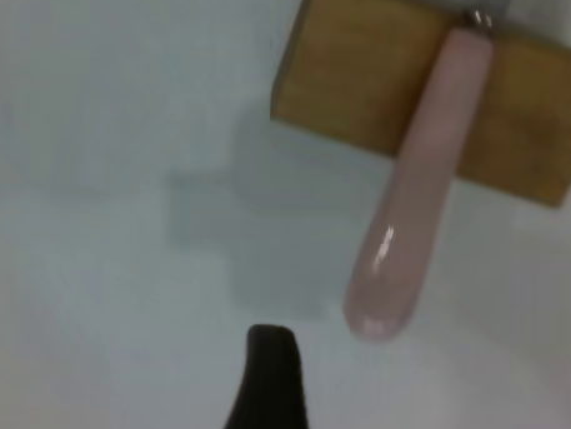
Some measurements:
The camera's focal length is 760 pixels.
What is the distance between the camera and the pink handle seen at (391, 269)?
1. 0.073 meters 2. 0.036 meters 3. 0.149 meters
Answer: 3
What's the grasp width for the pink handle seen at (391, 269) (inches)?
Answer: 0.4 inches
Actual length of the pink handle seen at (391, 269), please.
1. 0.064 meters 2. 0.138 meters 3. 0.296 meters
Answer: 1
